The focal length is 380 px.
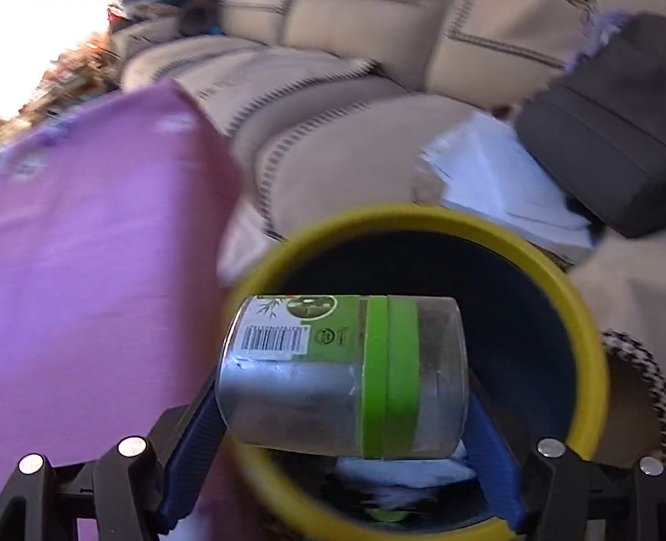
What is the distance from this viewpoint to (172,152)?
27.0 centimetres

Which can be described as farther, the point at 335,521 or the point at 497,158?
the point at 497,158

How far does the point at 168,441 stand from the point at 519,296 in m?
0.250

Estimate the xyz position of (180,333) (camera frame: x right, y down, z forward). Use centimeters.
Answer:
(-7.2, 2.9, 16.4)

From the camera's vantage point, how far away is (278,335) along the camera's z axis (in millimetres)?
105

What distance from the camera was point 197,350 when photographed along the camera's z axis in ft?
0.549

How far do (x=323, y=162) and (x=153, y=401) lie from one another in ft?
1.984

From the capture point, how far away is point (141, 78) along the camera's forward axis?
4.467 feet

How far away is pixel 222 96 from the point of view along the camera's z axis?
0.930m

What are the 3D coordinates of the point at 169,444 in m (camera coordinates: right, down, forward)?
(-0.038, 0.040, 0.075)

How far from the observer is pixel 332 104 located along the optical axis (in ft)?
2.830

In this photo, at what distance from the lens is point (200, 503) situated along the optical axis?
11.4 centimetres

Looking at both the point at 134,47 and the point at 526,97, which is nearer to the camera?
the point at 526,97

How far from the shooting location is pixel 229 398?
0.099 metres

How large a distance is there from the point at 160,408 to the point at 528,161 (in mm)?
587

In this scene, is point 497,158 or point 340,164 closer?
point 497,158

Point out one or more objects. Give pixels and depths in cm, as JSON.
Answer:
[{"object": "round yellow-rimmed dark bin", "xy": [586, 343], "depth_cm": 19.1}, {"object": "purple-clothed bench", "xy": [40, 307], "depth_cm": 17.2}]

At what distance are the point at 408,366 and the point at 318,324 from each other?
0.028 m
